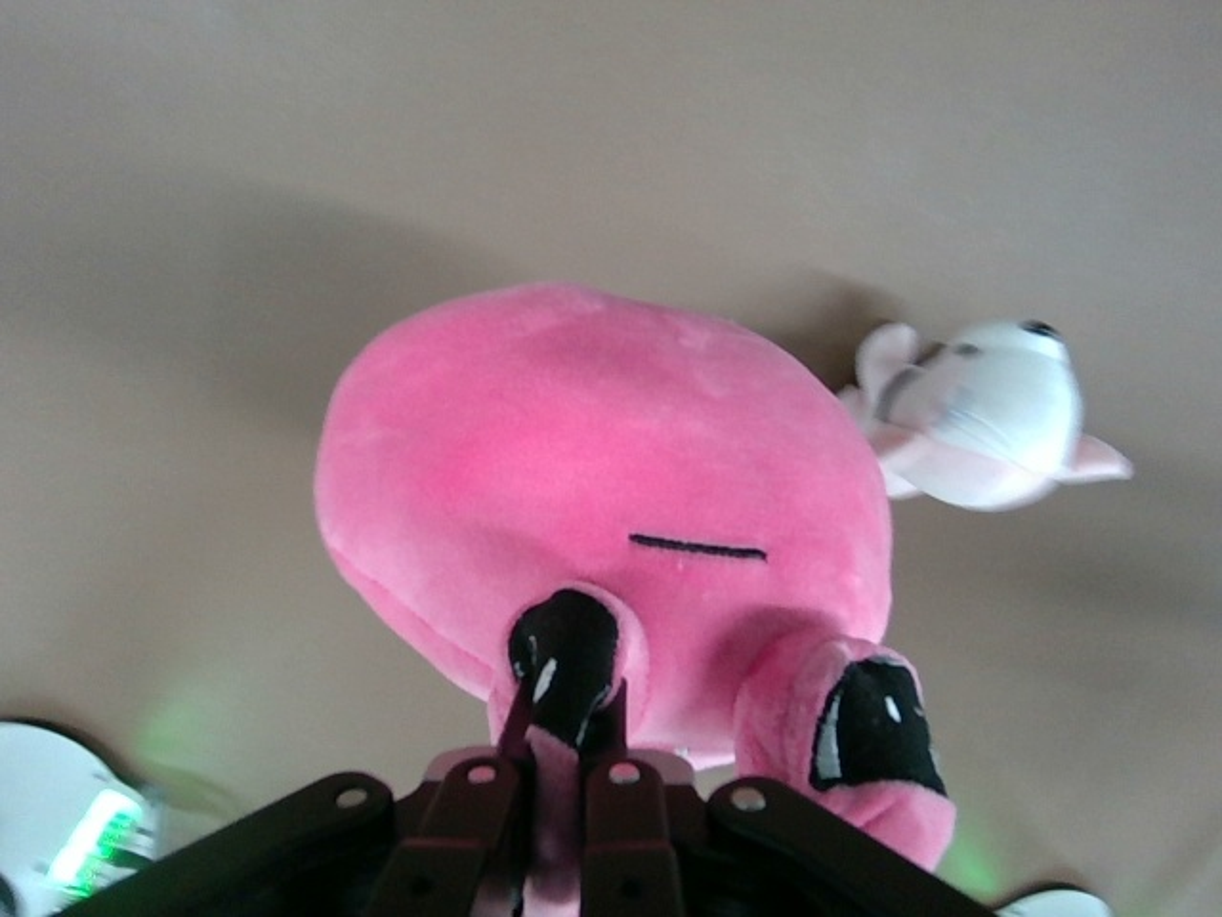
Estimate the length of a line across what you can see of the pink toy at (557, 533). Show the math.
Actual span ≈ 15.2 cm
Endpoints: (318, 481), (889, 606)
Span in the image = √((889 − 318)² + (606 − 481)²) = 585 px
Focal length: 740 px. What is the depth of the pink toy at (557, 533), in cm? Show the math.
Distance from the camera = focal length × actual span / span in the image = 740 × 15.2 / 585 = 19.2 cm
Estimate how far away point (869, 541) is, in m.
0.193
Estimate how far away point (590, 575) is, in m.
0.170
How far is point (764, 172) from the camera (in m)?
0.490
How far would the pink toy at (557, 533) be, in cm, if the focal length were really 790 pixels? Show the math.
Distance from the camera = focal length × actual span / span in the image = 790 × 15.2 / 585 = 20.5 cm
